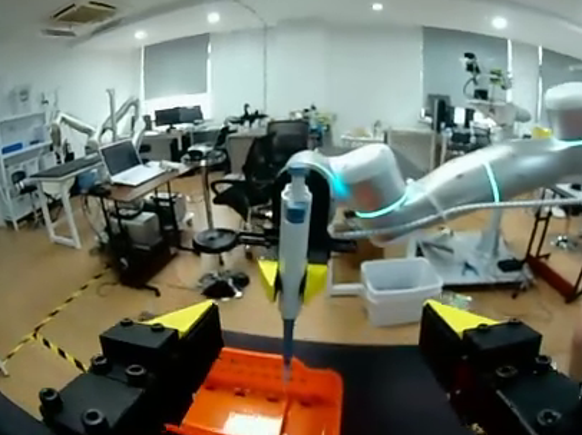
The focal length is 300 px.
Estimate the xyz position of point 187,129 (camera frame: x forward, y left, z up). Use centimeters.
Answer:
(496.8, 184.7, 150.7)

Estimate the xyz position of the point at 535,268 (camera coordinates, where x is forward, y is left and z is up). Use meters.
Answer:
(1.830, -1.923, -0.457)

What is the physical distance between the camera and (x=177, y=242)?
2546 millimetres

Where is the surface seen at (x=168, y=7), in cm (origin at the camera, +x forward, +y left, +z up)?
(304.4, 168.7, 267.7)

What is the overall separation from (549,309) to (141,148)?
5946 millimetres

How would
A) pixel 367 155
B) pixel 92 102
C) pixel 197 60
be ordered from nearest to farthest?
pixel 367 155 → pixel 92 102 → pixel 197 60

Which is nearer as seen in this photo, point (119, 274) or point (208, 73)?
point (119, 274)

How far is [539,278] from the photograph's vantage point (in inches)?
68.49

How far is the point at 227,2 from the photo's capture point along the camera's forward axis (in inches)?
119.97

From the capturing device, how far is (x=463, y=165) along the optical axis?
0.431 meters

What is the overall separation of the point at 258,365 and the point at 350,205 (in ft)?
1.004

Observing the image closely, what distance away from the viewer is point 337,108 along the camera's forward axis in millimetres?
4662

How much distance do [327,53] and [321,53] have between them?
12.2 centimetres

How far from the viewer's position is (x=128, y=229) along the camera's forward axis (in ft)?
7.556

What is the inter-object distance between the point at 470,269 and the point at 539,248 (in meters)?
0.808

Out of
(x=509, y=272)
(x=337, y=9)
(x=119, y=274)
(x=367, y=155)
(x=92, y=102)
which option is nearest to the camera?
(x=367, y=155)

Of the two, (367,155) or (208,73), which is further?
(208,73)

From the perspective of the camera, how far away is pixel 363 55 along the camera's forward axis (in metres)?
4.276

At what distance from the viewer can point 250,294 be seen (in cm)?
198.1

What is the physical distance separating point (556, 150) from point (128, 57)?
6591 mm

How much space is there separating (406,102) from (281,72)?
6.915ft

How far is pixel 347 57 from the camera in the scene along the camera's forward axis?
433.9cm

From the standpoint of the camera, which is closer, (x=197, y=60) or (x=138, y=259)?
(x=138, y=259)
